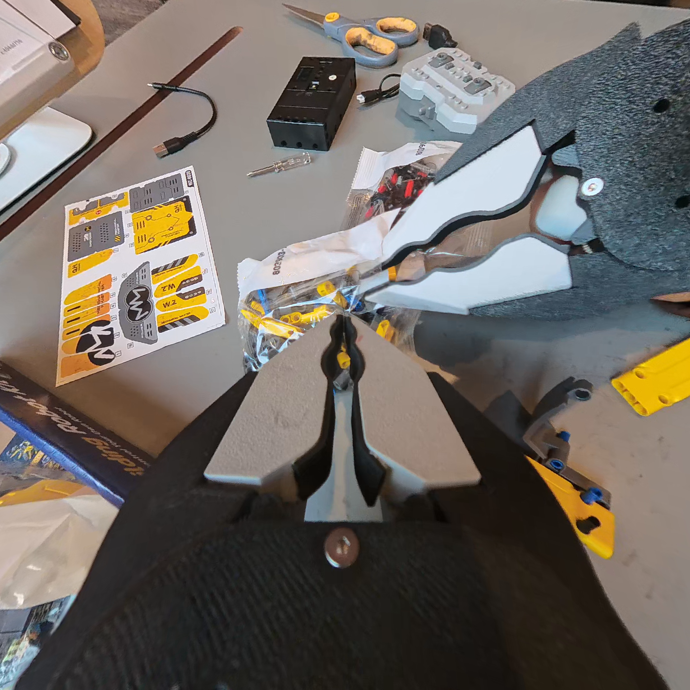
The small screwdriver at (280, 166) and the yellow beam at (657, 377) differ in depth, and the closer of them is the yellow beam.
From the lens, the grey-yellow assembly at (567, 467) is about 15.1 centimetres away.
Measured from the camera, the spot at (197, 32) sits behind the sticker sheet at (138, 268) by 15.1 centimetres.
Between the grey-yellow assembly at (567, 467) and the black box at (313, 101), the distance is 34.4 centimetres.
Looking at the spot at (408, 333) and the black box at (313, 101), the camera sits closer to the spot at (408, 333).
The grey table at (239, 209) is at a depth of 25.9 centimetres.
Measured point to point, the grey table at (239, 209) and the spot at (607, 462) are 31.8 centimetres apart.
The z-distance from the camera to the spot at (366, 195) is 24.5 centimetres.
